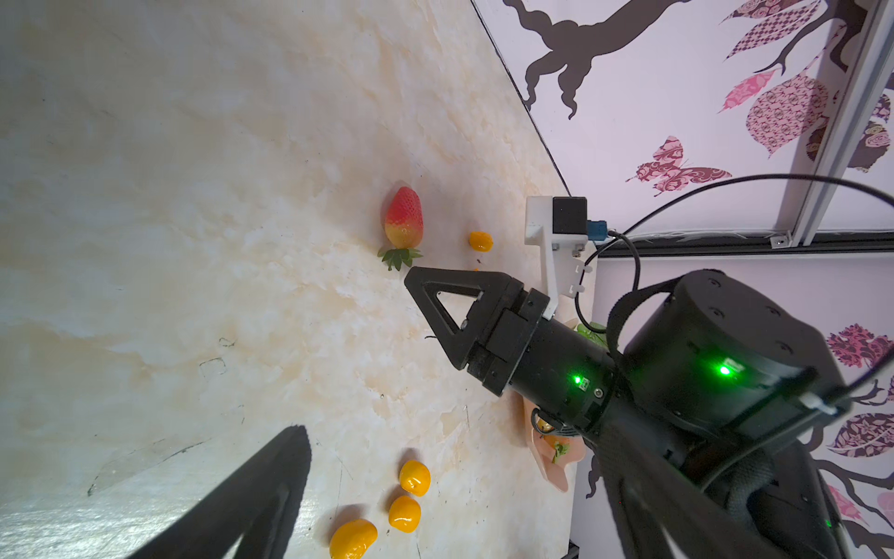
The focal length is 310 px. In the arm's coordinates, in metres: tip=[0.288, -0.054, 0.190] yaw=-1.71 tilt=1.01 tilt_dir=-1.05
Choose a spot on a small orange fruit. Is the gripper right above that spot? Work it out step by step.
Small orange fruit: pixel (405, 513)
Going straight down, the gripper lands at: (241, 365)
Offset right in the picture ≈ 0.136 m
Offset up in the picture ≈ -0.149 m
Picture right, in the arm's axes = (cos(yaw), sin(yaw)) = (cos(-1.71), sin(-1.71)) = (-0.139, -0.990)
Picture up, in the arm's axes = (-sin(yaw), cos(yaw)) = (0.990, -0.139)
Move = offset right · picture right + offset up · picture up = 0.136 · (-0.139, -0.990) + (-0.149) · (0.990, -0.139) = (-0.166, -0.114) m
Goal = tip + move = (0.288, -0.054) + (-0.166, -0.114) = (0.122, -0.168) m
Distance to move = √((-0.166)² + (-0.114)²) = 0.201 m
Lined up (within 0.02 m)? 0.201 ≥ 0.02, so no
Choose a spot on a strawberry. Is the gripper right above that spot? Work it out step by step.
Strawberry: pixel (405, 210)
Going straight down, the gripper lands at: (241, 365)
Offset right in the picture ≈ 0.116 m
Offset up in the picture ≈ 0.114 m
Picture right, in the arm's axes = (cos(yaw), sin(yaw)) = (cos(-1.71), sin(-1.71)) = (-0.139, -0.990)
Picture up, in the arm's axes = (-sin(yaw), cos(yaw)) = (0.990, -0.139)
Move = offset right · picture right + offset up · picture up = 0.116 · (-0.139, -0.990) + 0.114 · (0.990, -0.139) = (0.097, -0.131) m
Goal = tip + move = (0.288, -0.054) + (0.097, -0.131) = (0.385, -0.185) m
Distance to move = √(0.097² + (-0.131)²) = 0.163 m
Lined up (within 0.02 m)? 0.163 ≥ 0.02, so no
